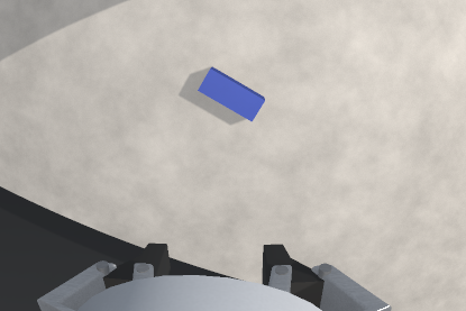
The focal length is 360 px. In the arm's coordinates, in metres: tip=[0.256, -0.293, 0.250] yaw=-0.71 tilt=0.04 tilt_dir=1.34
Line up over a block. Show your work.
Block: at (231, 93)
Where the gripper would land: (235, 109)
Gap right in the image: about -0.004 m
Gap up in the image: about 0.022 m
Image right, in the arm's axes = (cos(yaw), sin(yaw)) = (cos(-0.71), sin(-0.71)) = (0.758, -0.652)
Image up, in the arm's axes = (-sin(yaw), cos(yaw)) = (0.652, 0.758)
Move = gap right * image right + gap up * image up = -0.004 * (0.758, -0.652) + 0.022 * (0.652, 0.758) = (0.011, 0.019) m
Goal = tip + move = (0.256, -0.293) + (0.011, 0.019) = (0.267, -0.274) m
Length of the move = sqrt(0.011^2 + 0.019^2) = 0.022 m
Lined up before the move (within 0.02 m)? 0.022 >= 0.02, so no
